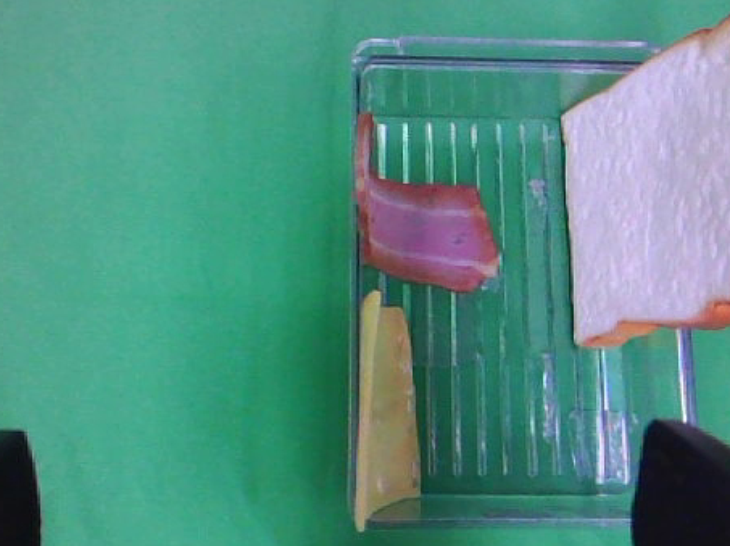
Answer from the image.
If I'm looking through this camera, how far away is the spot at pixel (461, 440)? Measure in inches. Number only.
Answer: 13.7
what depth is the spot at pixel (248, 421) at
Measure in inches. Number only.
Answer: 13.4
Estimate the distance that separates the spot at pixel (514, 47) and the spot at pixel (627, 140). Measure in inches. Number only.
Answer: 2.4
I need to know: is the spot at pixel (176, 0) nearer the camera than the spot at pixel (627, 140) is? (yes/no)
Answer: No.
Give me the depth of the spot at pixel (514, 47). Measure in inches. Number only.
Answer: 13.4
